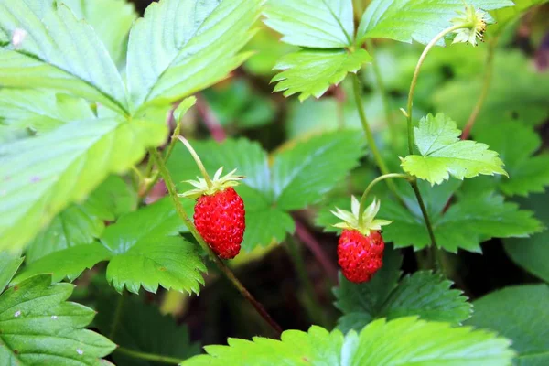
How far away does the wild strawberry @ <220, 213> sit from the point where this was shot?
Somewhere near 17.4 cm.
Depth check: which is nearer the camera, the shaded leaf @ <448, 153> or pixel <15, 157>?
Should be pixel <15, 157>.
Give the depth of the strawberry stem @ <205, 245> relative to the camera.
Estimated at 17.9 cm.
